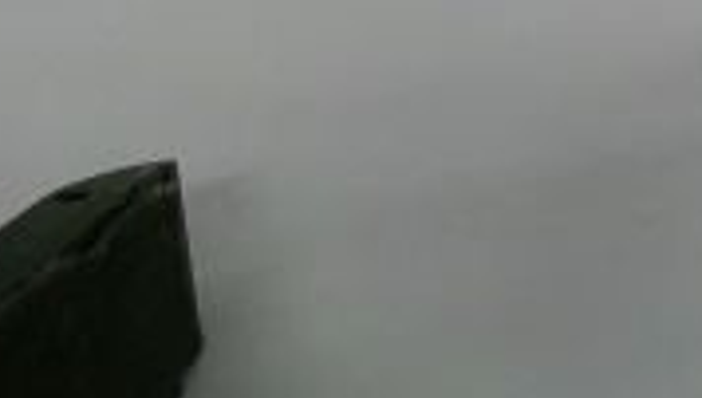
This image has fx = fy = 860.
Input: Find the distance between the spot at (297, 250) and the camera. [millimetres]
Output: About 115 millimetres
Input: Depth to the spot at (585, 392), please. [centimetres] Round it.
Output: About 10 centimetres
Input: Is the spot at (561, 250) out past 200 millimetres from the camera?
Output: No
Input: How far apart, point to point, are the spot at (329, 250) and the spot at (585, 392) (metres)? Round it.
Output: About 0.04 metres
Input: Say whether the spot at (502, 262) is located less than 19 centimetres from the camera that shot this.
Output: Yes
